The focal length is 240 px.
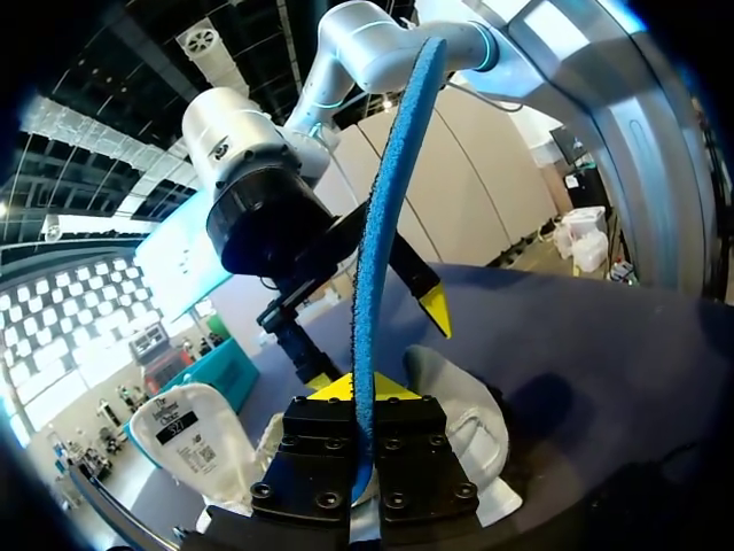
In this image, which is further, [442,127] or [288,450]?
[442,127]

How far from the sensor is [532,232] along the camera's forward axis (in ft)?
7.195

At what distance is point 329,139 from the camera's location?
0.564 meters

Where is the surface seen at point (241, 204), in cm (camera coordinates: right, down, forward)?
(-6.2, -3.8, 10.6)

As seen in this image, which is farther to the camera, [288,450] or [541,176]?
[541,176]

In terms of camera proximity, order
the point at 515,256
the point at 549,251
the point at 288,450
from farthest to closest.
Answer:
1. the point at 515,256
2. the point at 549,251
3. the point at 288,450

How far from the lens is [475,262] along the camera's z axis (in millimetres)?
2240

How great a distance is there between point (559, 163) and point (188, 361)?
4896 mm

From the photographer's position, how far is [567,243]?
1.486m

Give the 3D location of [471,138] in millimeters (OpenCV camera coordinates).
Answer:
(1078, -1443, 1976)

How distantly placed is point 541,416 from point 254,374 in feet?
2.298

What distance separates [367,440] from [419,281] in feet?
0.354

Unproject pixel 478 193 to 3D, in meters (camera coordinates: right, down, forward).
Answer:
(1.119, -0.865, 2.100)

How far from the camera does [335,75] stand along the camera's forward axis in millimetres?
324

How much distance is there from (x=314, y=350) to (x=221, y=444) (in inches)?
4.09

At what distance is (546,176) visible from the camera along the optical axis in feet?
6.437

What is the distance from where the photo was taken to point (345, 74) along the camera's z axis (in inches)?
12.68

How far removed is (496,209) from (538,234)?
617 millimetres

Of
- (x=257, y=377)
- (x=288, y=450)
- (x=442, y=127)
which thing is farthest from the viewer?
(x=442, y=127)

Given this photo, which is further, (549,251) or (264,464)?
(549,251)

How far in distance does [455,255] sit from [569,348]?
2.179 meters

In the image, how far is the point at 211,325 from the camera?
3680 millimetres

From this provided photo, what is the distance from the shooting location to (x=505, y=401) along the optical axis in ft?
0.559
